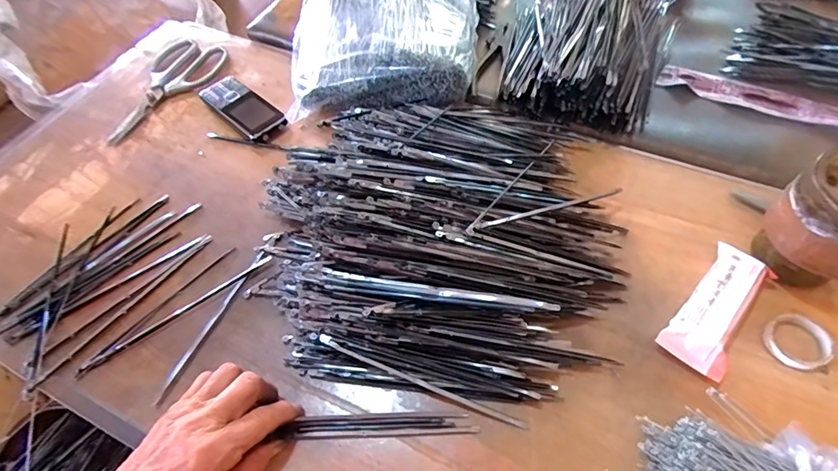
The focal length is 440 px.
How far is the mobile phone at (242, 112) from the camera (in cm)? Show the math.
Edges: (210, 85), (271, 130)
Physical size across the view ≈ 9.5 cm
Apparent size = sqrt((271 - 210)^2 + (130 - 85)^2) = 76 px
Distance = focal length * physical size / apparent size = 440 * 9.5 / 76 = 55.0 cm
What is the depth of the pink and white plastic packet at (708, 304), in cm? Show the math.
Edges: (752, 256), (685, 363)
Physical size across the view ≈ 10.9 cm
Apparent size = sqrt((752 - 685)^2 + (363 - 256)^2) = 126 px
Distance = focal length * physical size / apparent size = 440 * 10.9 / 126 = 38.1 cm
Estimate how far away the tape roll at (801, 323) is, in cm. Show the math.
Edges: (762, 341), (833, 341)
Physical size across the view ≈ 6.0 cm
Apparent size = 833 - 762 = 71 px
Distance = focal length * physical size / apparent size = 440 * 6.0 / 71 = 37.2 cm
